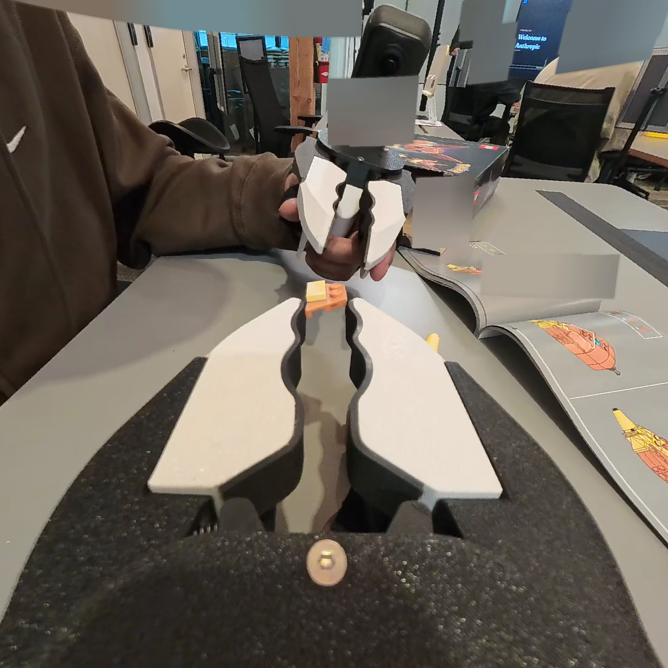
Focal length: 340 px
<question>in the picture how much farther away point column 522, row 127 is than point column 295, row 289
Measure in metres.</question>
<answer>It's 1.614 m farther away.</answer>
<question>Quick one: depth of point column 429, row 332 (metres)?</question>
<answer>Around 0.299 m.</answer>
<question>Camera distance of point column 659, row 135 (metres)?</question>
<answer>About 2.399 m.</answer>
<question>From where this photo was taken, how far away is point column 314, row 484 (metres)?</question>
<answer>Its depth is about 0.188 m.</answer>
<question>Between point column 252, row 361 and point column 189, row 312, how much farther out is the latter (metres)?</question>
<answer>Close to 0.208 m.</answer>
